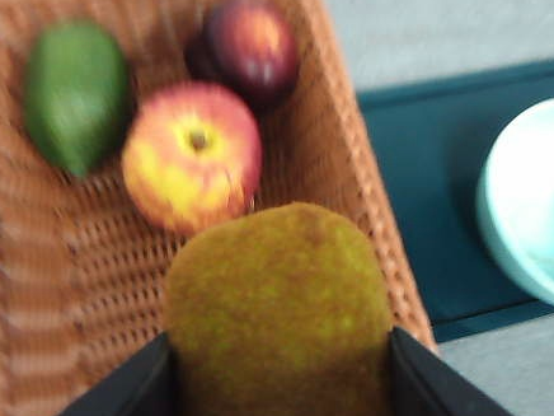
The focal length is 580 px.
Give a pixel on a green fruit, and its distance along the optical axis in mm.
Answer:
(75, 92), 287 mm

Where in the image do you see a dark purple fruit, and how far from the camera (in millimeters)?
(249,46), 296 millimeters

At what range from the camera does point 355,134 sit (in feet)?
0.98

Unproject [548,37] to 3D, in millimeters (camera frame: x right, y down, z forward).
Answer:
(194, -122, 412)

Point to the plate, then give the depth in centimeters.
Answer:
(428, 194), 35.9 centimeters

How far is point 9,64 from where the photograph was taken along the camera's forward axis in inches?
12.18

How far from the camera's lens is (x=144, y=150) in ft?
0.87

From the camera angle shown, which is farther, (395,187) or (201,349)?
(395,187)

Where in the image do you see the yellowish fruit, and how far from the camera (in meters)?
(280,347), 0.109 meters

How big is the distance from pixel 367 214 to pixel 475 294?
4.01 inches

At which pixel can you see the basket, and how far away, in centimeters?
(9, 284), 26.5 centimeters

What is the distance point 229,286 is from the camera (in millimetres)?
115

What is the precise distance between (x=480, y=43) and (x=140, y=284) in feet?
0.93

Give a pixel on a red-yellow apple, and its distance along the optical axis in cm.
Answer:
(193, 153), 26.8 cm

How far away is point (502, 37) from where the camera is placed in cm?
40.7

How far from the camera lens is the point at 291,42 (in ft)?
1.03

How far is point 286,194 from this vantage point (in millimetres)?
340

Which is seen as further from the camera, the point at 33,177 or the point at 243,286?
the point at 33,177

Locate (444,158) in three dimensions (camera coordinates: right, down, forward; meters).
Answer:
(0.107, -0.032, 0.368)

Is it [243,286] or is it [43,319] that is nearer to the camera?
[243,286]

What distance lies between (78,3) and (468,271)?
0.880 feet

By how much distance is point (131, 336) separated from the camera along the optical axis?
0.991 ft

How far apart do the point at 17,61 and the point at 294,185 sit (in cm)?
16.5
